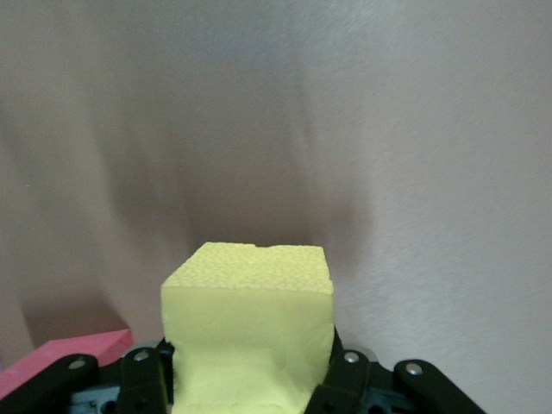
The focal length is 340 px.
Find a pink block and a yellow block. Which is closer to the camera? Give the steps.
Pink block: pixel (108, 345), depth ≈ 19.3 cm
Yellow block: pixel (247, 308), depth ≈ 11.2 cm
Compare the depths: 11.2 < 19.3
Closer: yellow block
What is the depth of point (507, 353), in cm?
18.0
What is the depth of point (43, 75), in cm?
19.1
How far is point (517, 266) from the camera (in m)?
0.172
